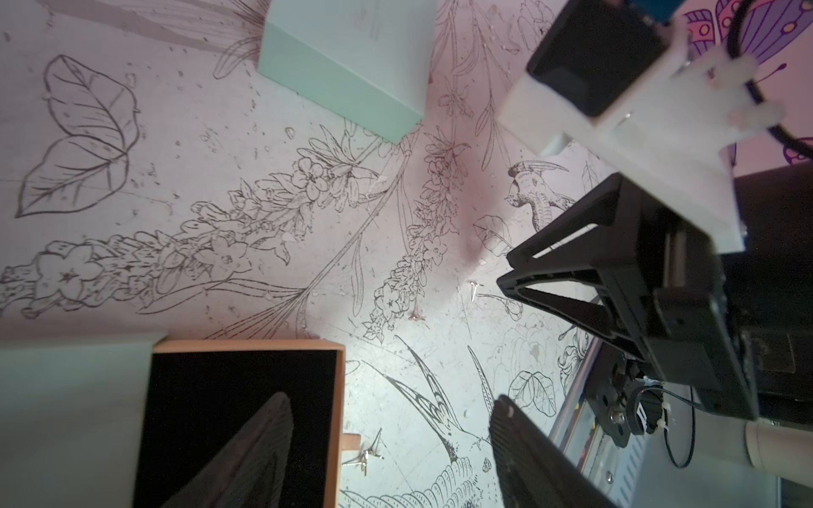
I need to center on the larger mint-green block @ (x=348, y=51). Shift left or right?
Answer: Relative to my fingers, the larger mint-green block @ (x=348, y=51) is on my left.
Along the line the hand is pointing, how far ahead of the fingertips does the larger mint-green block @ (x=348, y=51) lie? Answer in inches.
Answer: Looking down the gripper's axis, the fingertips are behind the larger mint-green block @ (x=348, y=51) by 4.5 in.
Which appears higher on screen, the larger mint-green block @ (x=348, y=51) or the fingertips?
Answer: The larger mint-green block @ (x=348, y=51) is higher in the photo.
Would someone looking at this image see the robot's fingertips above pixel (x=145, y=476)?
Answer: Yes.
